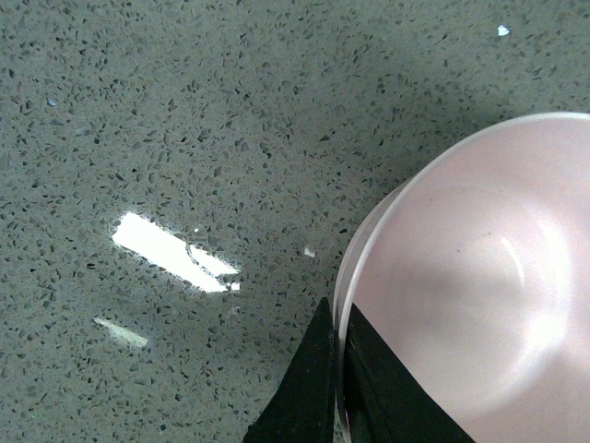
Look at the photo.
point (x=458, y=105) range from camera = 13.8 centimetres
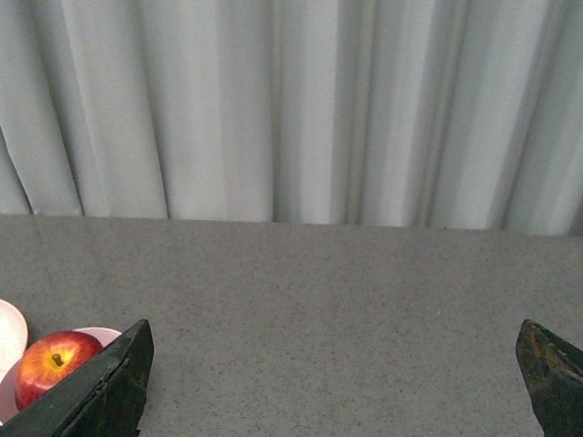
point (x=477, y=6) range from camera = 59.7 centimetres
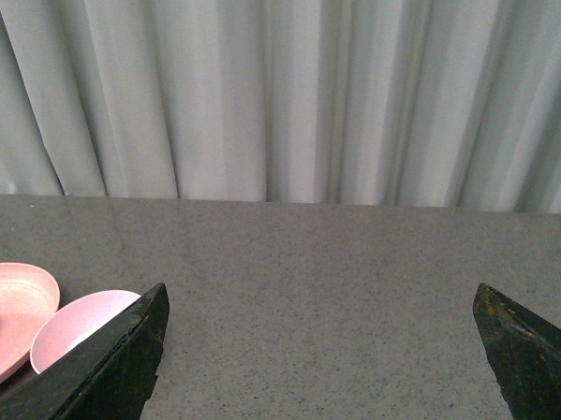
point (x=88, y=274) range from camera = 54.4 centimetres
